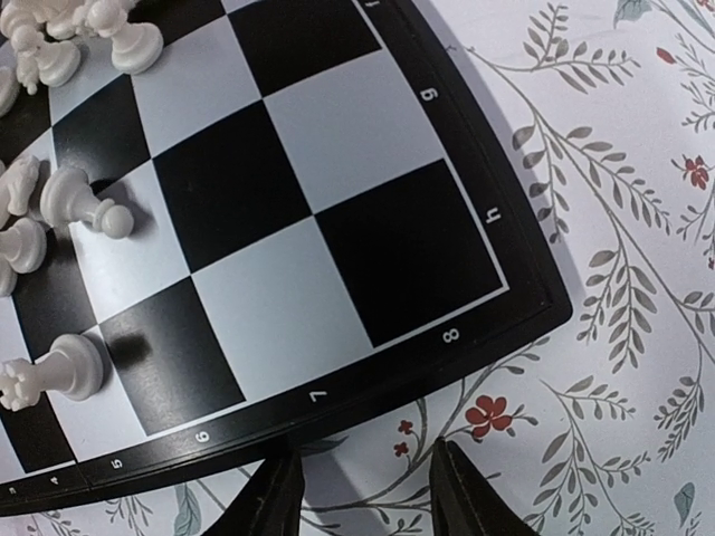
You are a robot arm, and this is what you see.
Q: distance camera point (145, 146)
(in inches) Say it as you would aloud.
A: three inches
Q: Can you estimate how far point (141, 16) is from point (473, 174) (inches)? Say it as you would aloud.
A: four inches
Q: If I drew a straight line from point (656, 297) to point (149, 121), how long would it be (inches)? Say it as you would aloud.
A: six inches
